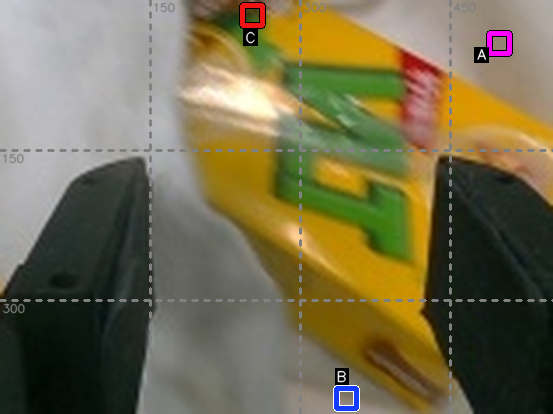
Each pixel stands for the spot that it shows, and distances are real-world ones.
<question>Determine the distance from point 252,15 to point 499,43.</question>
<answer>around 6.9 centimeters</answer>
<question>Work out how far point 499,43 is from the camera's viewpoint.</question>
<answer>around 20.9 centimeters</answer>
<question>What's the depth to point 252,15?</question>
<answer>around 19.4 centimeters</answer>
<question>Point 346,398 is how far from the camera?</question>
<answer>around 18.4 centimeters</answer>
